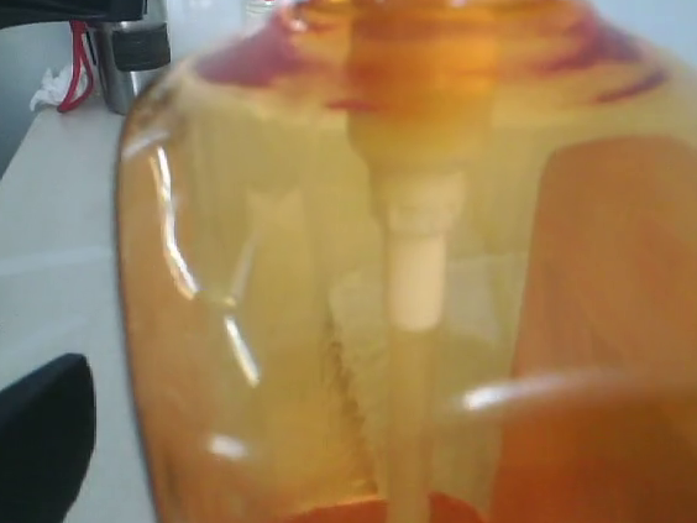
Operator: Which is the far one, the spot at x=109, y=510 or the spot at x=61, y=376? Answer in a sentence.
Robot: Of the two, the spot at x=109, y=510 and the spot at x=61, y=376, the farther is the spot at x=109, y=510.
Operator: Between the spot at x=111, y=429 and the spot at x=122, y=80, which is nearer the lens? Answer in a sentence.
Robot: Of the spot at x=122, y=80 and the spot at x=111, y=429, nearest the camera position is the spot at x=111, y=429.
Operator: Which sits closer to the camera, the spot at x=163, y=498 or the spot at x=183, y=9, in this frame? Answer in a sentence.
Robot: In the comparison between the spot at x=163, y=498 and the spot at x=183, y=9, the closer to the camera is the spot at x=163, y=498.
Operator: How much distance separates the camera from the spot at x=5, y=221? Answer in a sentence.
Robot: The distance from the camera to the spot at x=5, y=221 comes out to 47.4 cm.
